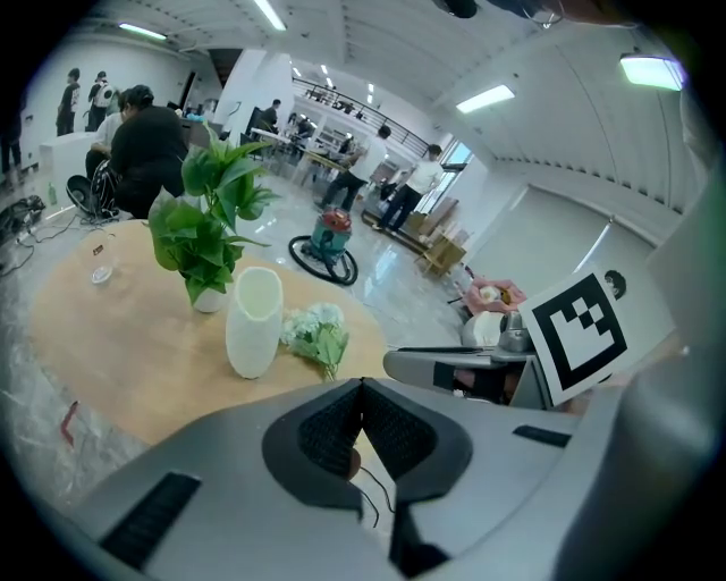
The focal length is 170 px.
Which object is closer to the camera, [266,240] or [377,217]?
[266,240]

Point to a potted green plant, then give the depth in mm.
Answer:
(210, 228), 183 mm

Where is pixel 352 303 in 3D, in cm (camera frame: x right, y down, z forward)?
(-3.3, 3.1, 55.2)

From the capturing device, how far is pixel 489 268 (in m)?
2.69

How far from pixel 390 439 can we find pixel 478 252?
3.85 metres

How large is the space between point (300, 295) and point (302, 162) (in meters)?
3.71

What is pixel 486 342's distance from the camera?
1.65 metres

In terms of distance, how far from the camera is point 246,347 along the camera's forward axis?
18.8 centimetres

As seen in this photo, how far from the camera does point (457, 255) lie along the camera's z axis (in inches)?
107.16

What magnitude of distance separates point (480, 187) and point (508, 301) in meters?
2.87

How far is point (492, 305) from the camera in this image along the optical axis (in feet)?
5.93

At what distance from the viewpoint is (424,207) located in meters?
5.22

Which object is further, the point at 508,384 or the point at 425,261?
the point at 425,261

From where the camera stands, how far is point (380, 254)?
2.39 m

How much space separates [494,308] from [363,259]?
5.632 ft

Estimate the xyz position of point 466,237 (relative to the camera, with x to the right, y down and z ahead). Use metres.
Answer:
(1.658, -0.900, 2.412)

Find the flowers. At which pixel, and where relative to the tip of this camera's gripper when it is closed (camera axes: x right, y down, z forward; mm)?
(315, 334), offset (-96, 22, 204)

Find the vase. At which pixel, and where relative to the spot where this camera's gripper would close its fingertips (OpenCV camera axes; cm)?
(255, 321), offset (-11.9, -2.5, 5.1)

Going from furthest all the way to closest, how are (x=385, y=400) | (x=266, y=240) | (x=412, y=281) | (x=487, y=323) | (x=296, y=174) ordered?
(x=296, y=174) > (x=412, y=281) > (x=487, y=323) > (x=266, y=240) > (x=385, y=400)

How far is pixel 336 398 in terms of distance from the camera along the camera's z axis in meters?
0.07
